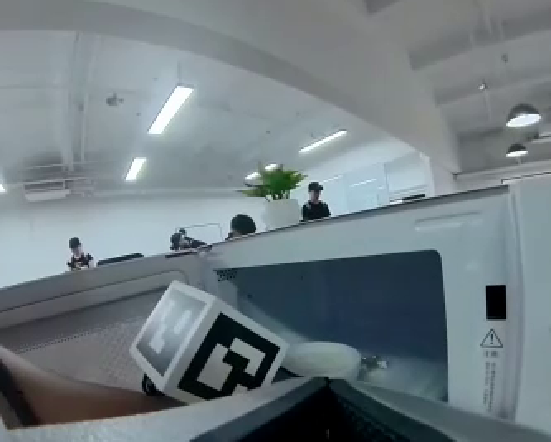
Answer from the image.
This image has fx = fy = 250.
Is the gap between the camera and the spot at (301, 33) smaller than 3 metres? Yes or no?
yes
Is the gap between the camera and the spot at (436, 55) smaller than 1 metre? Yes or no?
no
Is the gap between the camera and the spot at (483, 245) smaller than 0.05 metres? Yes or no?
no
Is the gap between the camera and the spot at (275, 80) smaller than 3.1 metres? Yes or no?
yes
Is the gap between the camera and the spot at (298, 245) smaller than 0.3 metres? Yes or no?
yes
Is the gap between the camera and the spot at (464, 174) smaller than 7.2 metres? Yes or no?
yes
